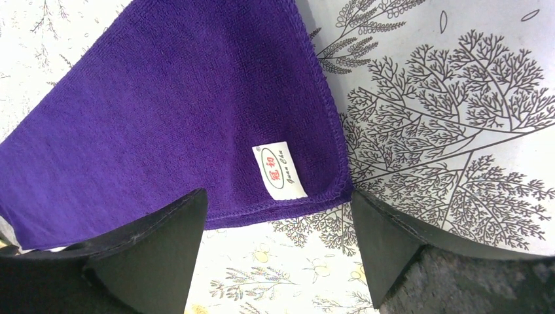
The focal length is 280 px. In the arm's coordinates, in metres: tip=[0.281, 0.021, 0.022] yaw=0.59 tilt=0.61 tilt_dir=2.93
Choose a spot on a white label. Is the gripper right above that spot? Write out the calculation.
White label: at (272, 155)
Where the gripper would land: (289, 181)
Gap right in the picture ~ -0.010 m
Gap up in the picture ~ 0.014 m
Picture right, in the arm's axes = (cos(yaw), sin(yaw)) = (cos(0.59), sin(0.59)) = (0.831, 0.556)
Picture up, in the arm's axes = (-sin(yaw), cos(yaw)) = (-0.556, 0.831)
Move = gap right * picture right + gap up * picture up = -0.010 * (0.831, 0.556) + 0.014 * (-0.556, 0.831) = (-0.016, 0.006) m
Goal = tip + move = (0.281, 0.021) + (-0.016, 0.006) = (0.265, 0.027) m
Length of the move = sqrt((-0.016)**2 + 0.006**2) = 0.017 m
Lined up (within 0.02 m)? 0.017 < 0.02, so yes
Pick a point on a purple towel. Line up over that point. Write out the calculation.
Purple towel: at (195, 86)
Where the gripper would land: (289, 181)
Gap right in the picture ~ -0.060 m
Gap up in the picture ~ 0.047 m
Picture right, in the arm's axes = (cos(yaw), sin(yaw)) = (cos(0.59), sin(0.59)) = (0.831, 0.556)
Picture up, in the arm's axes = (-sin(yaw), cos(yaw)) = (-0.556, 0.831)
Move = gap right * picture right + gap up * picture up = -0.060 * (0.831, 0.556) + 0.047 * (-0.556, 0.831) = (-0.076, 0.006) m
Goal = tip + move = (0.281, 0.021) + (-0.076, 0.006) = (0.205, 0.027) m
Length of the move = sqrt((-0.076)**2 + 0.006**2) = 0.076 m
Lined up already (within 0.02 m)? 0.076 >= 0.02, so no
